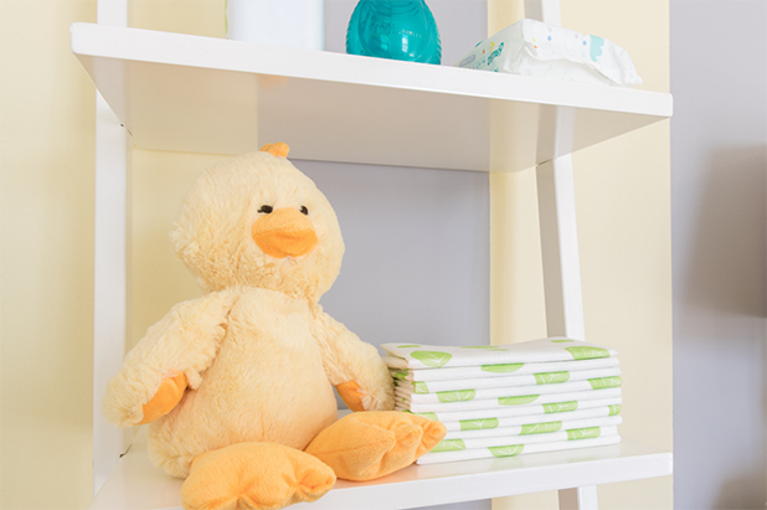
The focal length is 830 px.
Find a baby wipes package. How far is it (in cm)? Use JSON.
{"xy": [554, 55], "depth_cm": 84.2}
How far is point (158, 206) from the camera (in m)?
0.98
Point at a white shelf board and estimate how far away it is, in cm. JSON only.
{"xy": [344, 103], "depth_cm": 82.2}
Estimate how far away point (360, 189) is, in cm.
106.4
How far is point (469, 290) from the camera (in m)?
1.11
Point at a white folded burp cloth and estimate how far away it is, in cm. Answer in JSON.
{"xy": [509, 395], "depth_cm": 84.1}
